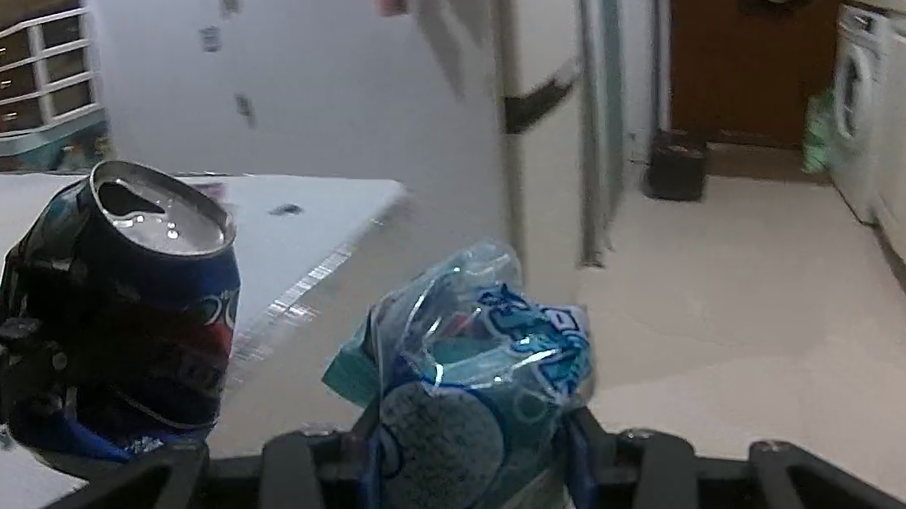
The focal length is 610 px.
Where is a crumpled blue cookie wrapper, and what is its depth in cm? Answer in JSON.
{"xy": [471, 385], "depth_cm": 11.4}
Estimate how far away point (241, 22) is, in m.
1.196
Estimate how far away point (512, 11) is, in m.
1.053
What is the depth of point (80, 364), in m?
0.154
